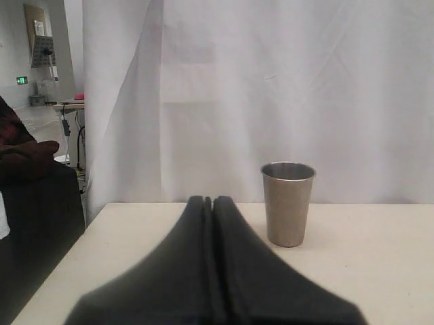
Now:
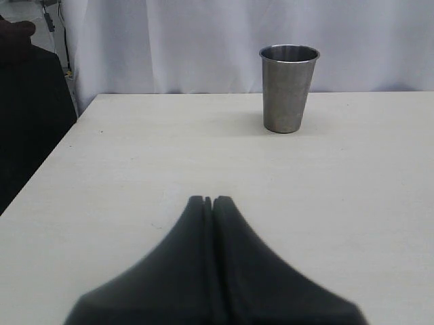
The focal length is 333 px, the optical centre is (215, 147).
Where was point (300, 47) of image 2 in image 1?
[298, 164]
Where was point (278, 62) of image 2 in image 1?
[278, 180]
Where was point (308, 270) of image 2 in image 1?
out of view
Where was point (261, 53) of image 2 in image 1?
[262, 170]
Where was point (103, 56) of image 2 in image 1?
[116, 168]
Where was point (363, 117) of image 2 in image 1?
[365, 231]
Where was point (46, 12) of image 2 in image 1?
[64, 119]
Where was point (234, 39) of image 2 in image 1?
[237, 154]
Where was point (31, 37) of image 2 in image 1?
[54, 154]
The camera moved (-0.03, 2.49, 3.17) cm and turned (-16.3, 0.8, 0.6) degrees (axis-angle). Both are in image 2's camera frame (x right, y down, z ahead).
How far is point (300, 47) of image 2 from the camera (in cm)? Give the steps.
In image 1: (298, 164)
Lens distortion: small
Without the rotation = (298, 164) rotated by (16.3, -0.8, -0.6) degrees = (295, 67)
Parallax in y = 67 - 47 = 20 px
Pixels from centre = 67 - 147 = -80 px
Depth = (focal length * move down - pixels from centre * move ahead) / parallax = (333 * 2.49 - (-80) * 3.17) / 20 = (829.17 - (-253.6)) / 20 = 1082.77 / 20 = 54.1 cm
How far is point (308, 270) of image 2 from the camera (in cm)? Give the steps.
In image 1: out of view, so can't triangulate
Depth by eye ~ 32.5 cm
